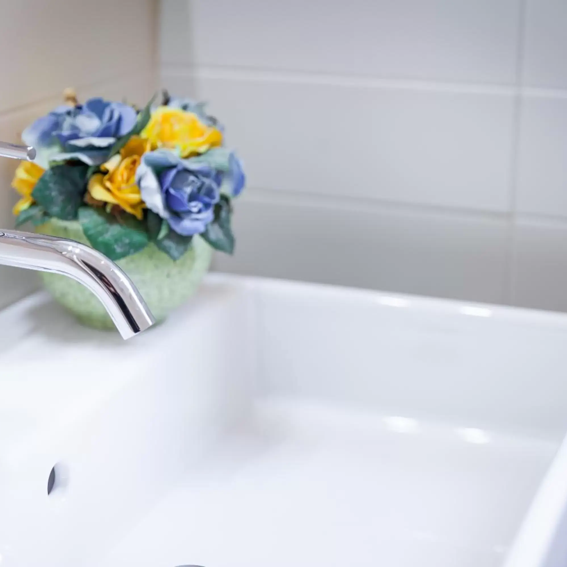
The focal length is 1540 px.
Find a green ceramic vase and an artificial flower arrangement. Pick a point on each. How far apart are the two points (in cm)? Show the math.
Green ceramic vase: pixel (142, 273), depth ~ 104.1 cm
Artificial flower arrangement: pixel (132, 193), depth ~ 101.7 cm
Offset across the image ~ 5.3 cm
Depth offset = 104.1 - 101.7 = 2.4 cm
Total distance = sqrt(offset across the image**2 + depth offset**2) = sqrt(5.3**2 + 2.4**2) = 5.8 cm
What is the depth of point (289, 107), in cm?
126.5
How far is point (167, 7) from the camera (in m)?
1.28
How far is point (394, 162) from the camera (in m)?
1.24
